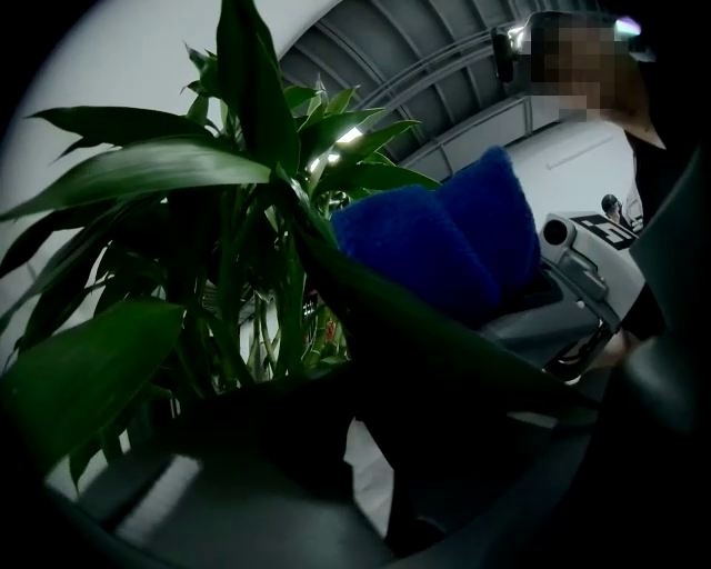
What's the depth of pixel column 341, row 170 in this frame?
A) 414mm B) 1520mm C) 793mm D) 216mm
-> D) 216mm
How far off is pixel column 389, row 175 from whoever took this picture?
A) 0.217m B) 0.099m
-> A) 0.217m
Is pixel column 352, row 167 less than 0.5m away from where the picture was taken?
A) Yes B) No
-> A) Yes
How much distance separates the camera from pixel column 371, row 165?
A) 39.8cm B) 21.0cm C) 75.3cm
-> B) 21.0cm
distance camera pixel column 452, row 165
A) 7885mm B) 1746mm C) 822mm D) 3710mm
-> B) 1746mm
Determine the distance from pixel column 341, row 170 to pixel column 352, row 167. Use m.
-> 0.017m
